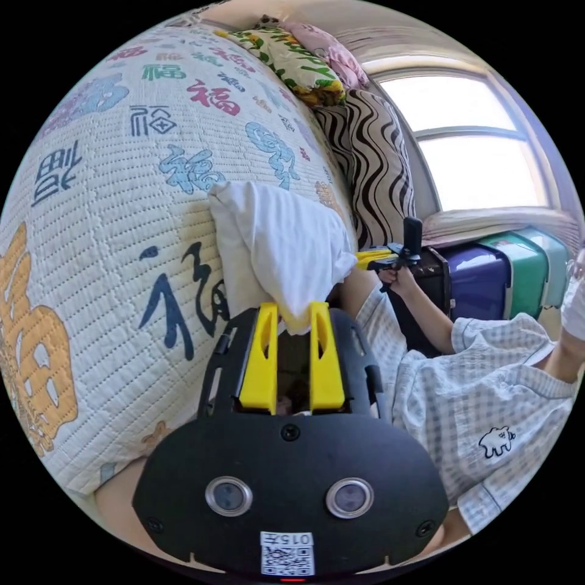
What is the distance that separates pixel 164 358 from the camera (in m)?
0.113

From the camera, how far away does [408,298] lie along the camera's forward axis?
0.420 meters

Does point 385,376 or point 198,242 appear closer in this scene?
point 198,242

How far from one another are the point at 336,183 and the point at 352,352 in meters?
0.724

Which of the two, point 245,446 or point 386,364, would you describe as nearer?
point 245,446

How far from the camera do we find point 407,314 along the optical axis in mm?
644

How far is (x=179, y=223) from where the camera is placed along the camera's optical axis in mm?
133

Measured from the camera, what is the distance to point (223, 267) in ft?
0.526

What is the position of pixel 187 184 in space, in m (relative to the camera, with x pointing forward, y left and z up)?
(0.138, 0.115, 0.123)

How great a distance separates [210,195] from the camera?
0.483 ft

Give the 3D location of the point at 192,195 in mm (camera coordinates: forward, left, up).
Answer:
(143, 109, 109)

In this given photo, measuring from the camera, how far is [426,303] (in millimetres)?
397

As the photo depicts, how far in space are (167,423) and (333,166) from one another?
946 millimetres

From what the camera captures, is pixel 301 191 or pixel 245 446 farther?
pixel 301 191

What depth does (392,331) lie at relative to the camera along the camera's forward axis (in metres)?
0.396

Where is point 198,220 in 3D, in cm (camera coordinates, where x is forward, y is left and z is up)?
(15.1, 10.0, 8.1)

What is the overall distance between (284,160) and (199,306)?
33.9 cm

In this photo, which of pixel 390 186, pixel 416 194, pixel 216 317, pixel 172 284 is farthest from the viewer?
pixel 416 194

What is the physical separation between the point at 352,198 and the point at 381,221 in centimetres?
19.7

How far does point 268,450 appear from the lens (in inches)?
1.58

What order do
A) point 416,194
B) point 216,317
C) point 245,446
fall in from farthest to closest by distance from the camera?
point 416,194
point 216,317
point 245,446

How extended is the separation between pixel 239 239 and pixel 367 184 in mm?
689

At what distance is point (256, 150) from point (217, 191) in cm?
16.1
